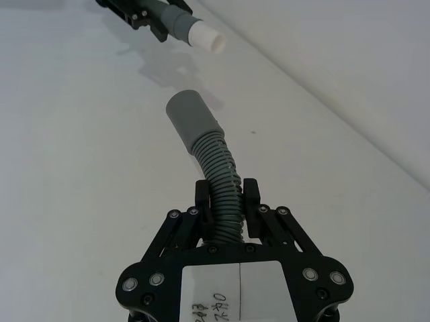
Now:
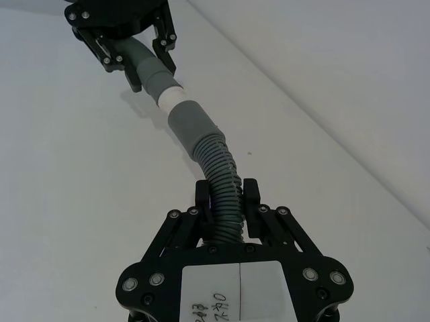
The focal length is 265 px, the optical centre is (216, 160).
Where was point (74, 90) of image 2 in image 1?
[70, 83]
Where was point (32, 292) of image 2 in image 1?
[32, 266]
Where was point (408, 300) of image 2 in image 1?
[410, 263]
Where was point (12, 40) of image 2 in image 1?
[10, 42]
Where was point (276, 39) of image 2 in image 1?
[266, 22]
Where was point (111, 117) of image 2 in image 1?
[106, 105]
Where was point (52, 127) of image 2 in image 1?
[49, 118]
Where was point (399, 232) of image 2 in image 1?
[399, 199]
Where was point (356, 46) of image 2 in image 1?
[343, 18]
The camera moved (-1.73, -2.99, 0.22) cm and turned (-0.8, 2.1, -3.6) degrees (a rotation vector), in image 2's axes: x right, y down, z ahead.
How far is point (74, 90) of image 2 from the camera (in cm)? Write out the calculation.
Same point in image 1: (70, 83)
Lens distortion: small
With the camera's turn undone = (70, 83) rotated by (0.8, -2.1, 3.6) degrees = (62, 68)
Disparity in y = 68 − 90 = -22 px
Pixels from centre = 68 − 160 = -92 px
Depth = (focal length × move down − pixels from centre × move ahead) / disparity = (265 × (-2.99) − (-92) × 0.22) / (-22) = (-792.35 − (-20.24)) / (-22) = -772.11 / (-22) = 35.1 cm
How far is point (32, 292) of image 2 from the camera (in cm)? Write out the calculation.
Same point in image 1: (32, 266)
Lens distortion: small
With the camera's turn undone = (32, 266) rotated by (0.8, -2.1, 3.6) degrees = (12, 252)
Disparity in y = 252 − 292 = -40 px
Pixels from centre = 252 − 160 = 92 px
Depth = (focal length × move down − pixels from centre × move ahead) / disparity = (265 × (-2.99) − 92 × 0.22) / (-40) = (-792.35 − 20.24) / (-40) = -812.59 / (-40) = 20.3 cm
